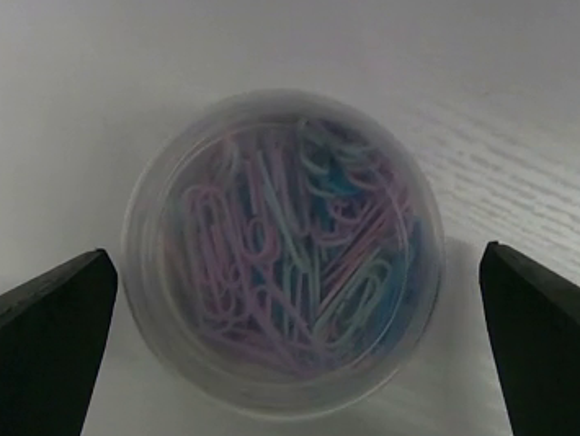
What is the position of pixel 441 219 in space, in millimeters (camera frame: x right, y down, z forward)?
(39, 0, 166)

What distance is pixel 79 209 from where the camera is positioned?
0.575ft

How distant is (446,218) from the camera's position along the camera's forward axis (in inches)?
6.55

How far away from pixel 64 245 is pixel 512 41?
131 mm

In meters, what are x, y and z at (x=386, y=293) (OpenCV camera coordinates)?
(0.023, 0.018, 0.156)

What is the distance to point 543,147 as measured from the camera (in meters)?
0.164

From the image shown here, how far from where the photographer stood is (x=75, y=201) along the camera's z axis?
0.175 m

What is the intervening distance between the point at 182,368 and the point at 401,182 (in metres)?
0.070

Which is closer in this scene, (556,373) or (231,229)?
(556,373)

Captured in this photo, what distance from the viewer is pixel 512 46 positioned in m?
0.165

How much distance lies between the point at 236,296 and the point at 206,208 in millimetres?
23

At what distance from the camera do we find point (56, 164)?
176mm

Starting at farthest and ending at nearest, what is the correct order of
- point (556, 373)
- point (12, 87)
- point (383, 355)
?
point (12, 87) > point (383, 355) > point (556, 373)

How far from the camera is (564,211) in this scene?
164 mm

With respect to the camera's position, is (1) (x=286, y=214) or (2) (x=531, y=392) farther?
(1) (x=286, y=214)

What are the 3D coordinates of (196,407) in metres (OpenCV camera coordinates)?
(-0.024, 0.049, 0.172)

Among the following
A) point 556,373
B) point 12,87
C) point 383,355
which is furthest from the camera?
point 12,87

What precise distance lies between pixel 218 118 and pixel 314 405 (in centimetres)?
7.5

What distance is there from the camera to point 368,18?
16.8 cm

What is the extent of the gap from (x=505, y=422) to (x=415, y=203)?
0.060 metres

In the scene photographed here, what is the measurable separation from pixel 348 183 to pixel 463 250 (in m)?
0.035

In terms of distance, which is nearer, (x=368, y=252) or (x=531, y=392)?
(x=531, y=392)

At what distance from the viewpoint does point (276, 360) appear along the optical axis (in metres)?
0.156
